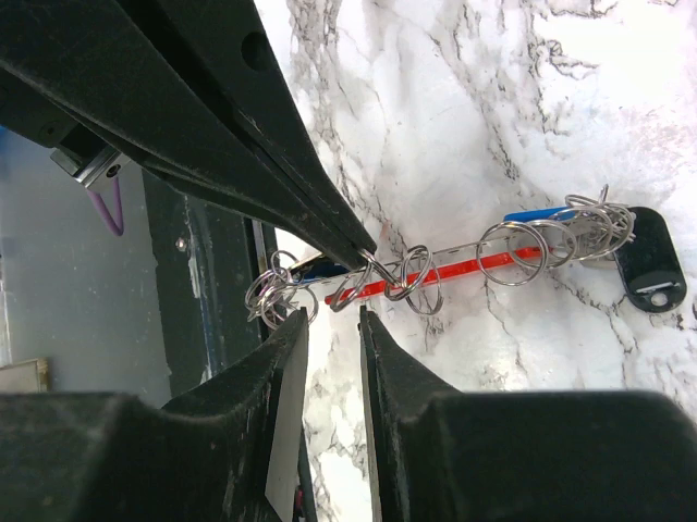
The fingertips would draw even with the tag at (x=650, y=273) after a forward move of 3.2 cm.
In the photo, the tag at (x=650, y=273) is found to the right of the gripper.
